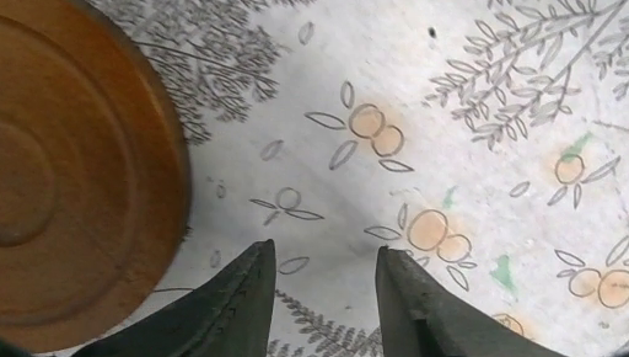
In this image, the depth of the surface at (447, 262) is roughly 6.1 in.
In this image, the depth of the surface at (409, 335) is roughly 3.5 in.
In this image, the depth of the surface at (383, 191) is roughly 5.9 in.
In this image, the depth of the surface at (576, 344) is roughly 6.3 in.
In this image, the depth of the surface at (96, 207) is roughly 5.9 in.
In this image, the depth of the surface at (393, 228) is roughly 6.1 in.
